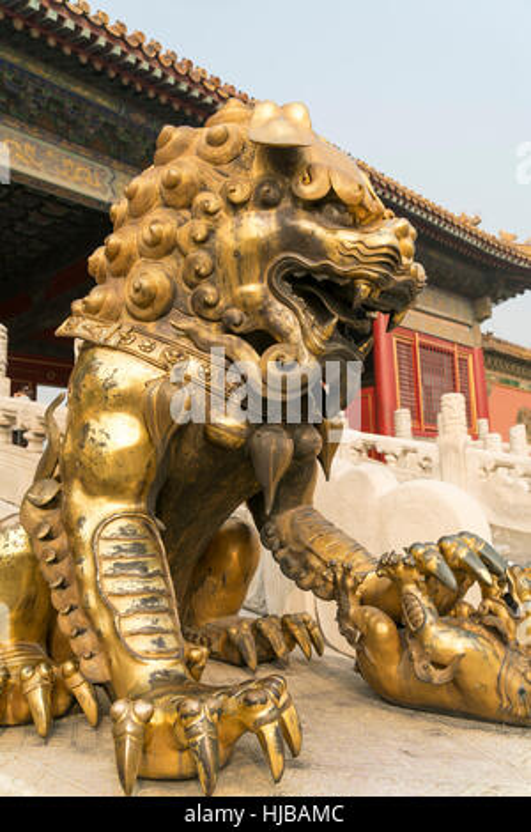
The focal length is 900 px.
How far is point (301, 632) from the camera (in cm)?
265.5
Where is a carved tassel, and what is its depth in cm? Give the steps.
Position in the image: (271, 459)
Endpoints: (268, 514), (271, 425)
Span in pixels = √((271 - 268)² + (514 - 425)²) = 89 px
Actual span ≈ 22.0 cm
Distance = focal length × actual span / span in pixels = 900 × 22.0 / 89 = 222.5 cm
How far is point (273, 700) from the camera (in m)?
1.865
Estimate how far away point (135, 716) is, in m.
1.855
